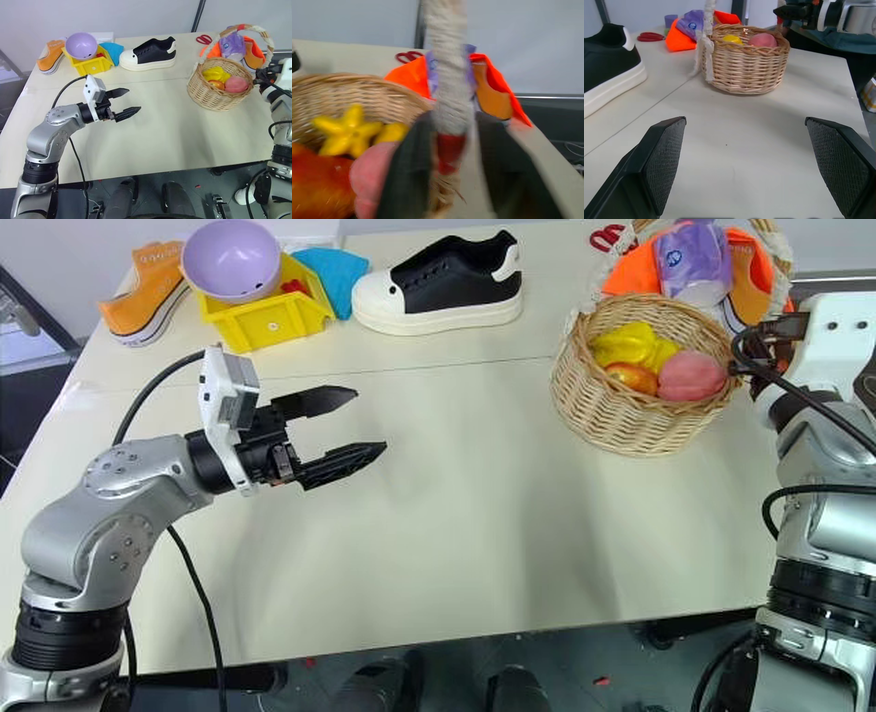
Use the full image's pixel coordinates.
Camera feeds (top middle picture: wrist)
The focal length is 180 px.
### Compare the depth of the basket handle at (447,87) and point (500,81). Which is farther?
point (500,81)

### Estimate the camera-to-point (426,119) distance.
approx. 83 millimetres

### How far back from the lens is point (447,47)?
approx. 79 millimetres

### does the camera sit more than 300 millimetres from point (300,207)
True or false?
false

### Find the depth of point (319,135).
approx. 221 millimetres

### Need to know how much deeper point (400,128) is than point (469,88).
approx. 114 millimetres

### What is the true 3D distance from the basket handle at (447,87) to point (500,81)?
approx. 310 millimetres

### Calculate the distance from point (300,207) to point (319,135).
approx. 111 millimetres

